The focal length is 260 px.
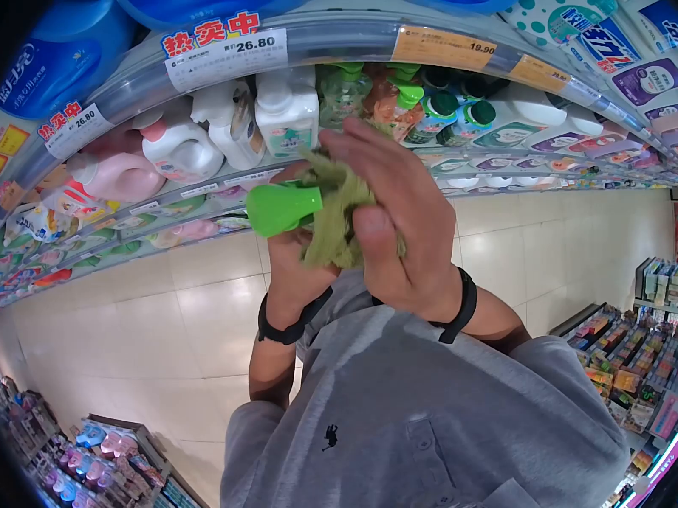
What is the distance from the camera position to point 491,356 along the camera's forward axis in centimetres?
23.9

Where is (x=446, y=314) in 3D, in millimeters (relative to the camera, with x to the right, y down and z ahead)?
(92, 52, 206)

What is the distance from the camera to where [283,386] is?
0.335 m

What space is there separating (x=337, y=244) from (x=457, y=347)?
228 millimetres

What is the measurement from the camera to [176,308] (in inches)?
55.58

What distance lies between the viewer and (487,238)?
160.4 centimetres

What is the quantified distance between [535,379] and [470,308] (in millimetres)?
114

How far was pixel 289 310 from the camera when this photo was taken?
0.253 meters

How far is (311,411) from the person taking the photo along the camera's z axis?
0.789ft

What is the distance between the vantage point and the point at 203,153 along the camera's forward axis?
1.311 ft

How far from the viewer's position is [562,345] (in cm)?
22.7

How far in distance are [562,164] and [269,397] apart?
146.4 cm

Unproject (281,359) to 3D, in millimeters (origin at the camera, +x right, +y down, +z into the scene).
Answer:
(-75, 133, 308)

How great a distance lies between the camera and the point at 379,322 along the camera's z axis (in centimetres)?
34.8

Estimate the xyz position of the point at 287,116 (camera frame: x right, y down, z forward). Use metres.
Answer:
(-0.075, -0.191, 0.323)

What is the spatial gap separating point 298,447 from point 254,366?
0.488 feet
